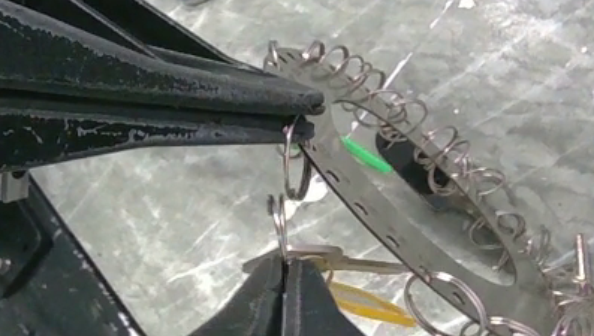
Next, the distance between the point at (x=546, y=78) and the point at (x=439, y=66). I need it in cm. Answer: 5.5 cm
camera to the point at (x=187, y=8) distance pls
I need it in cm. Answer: 45.2 cm
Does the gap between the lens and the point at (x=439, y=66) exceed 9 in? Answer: yep
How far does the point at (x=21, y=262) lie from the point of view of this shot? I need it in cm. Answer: 44.2 cm
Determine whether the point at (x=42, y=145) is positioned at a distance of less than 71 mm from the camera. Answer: nope
